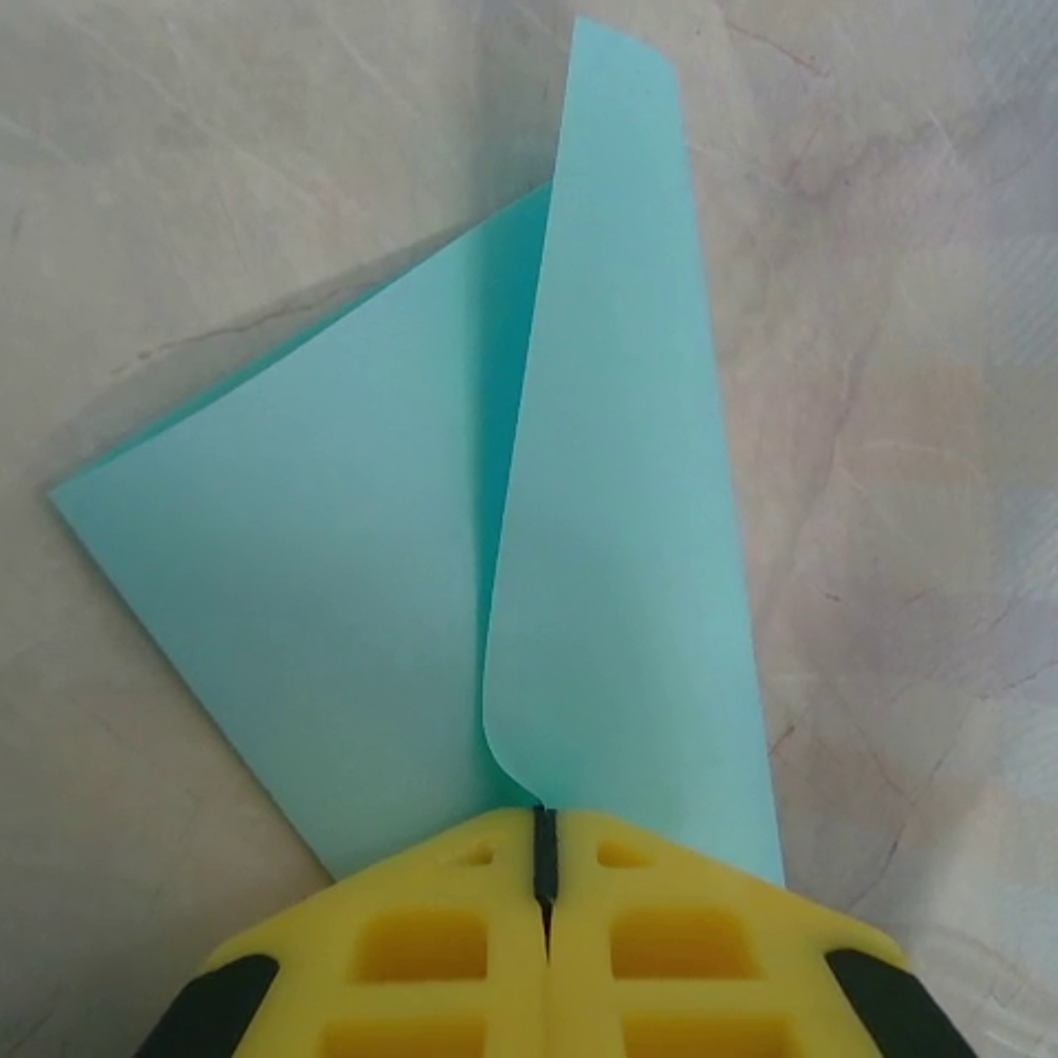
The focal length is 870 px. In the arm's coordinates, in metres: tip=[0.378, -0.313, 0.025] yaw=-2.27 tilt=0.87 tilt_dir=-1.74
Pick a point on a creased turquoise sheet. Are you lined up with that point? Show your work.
Creased turquoise sheet: at (457, 501)
Spot straight below the gripper: (516, 846)
Offset right in the image ≈ -0.012 m
Offset up in the image ≈ 0.039 m
Image right, in the arm's axes = (cos(yaw), sin(yaw)) = (cos(-2.27), sin(-2.27)) = (-0.644, -0.765)
Image up, in the arm's axes = (-sin(yaw), cos(yaw)) = (0.765, -0.644)
Move = offset right * image right + offset up * image up = -0.012 * (-0.644, -0.765) + 0.039 * (0.765, -0.644) = (0.038, -0.016) m
New position = tip + move = (0.378, -0.313) + (0.038, -0.016) = (0.416, -0.329) m
Length of the move = sqrt(0.038^2 + (-0.016)^2) = 0.041 m
Lined up (within 0.02 m)? 0.041 >= 0.02, so no
